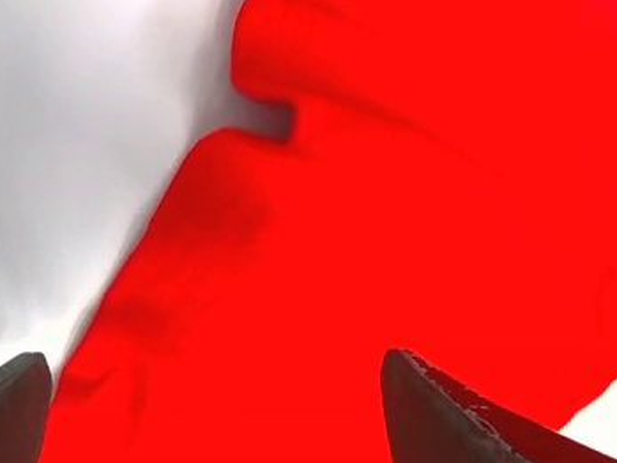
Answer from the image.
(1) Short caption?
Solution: Red cloth on a white surface
(2) Need the camera-distance difference: point (60, 324) minus point (411, 398).
Solution: That's about 2.8 cm.
(3) Estimate the distance between the camera and point (91, 386).
Solution: I'd estimate 16.7 cm.
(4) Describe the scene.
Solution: A bright red piece of cloth fills most of the view, with a few soft folds and a notch along its left edge. It lies on a plain white or pale grey surface. Two dark gripper fingers reach in from the bottom of the picture.
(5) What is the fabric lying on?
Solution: The red fabric is lying on a plain white surface.
(6) In terms of distance to the camera, which is greater: the red cloth located at (356, 299) or point (126, 198)?
Solution: I'd go with the red cloth located at (356, 299).
